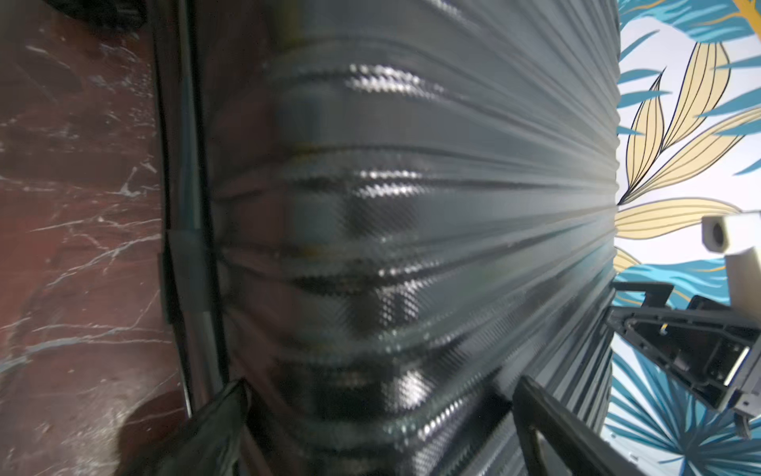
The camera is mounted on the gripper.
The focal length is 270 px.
### Say whether the arm needs to shift left or right to align with the small black spoked wheel at <107, 14>.
left

### Robot self-check: advance 10 in in gripper direction; still short of the small black spoked wheel at <107, 14>?
no

### In the gripper's frame of reference, is the small black spoked wheel at <107, 14> up or down from the jaws' axis, and how much?
up: 5 in

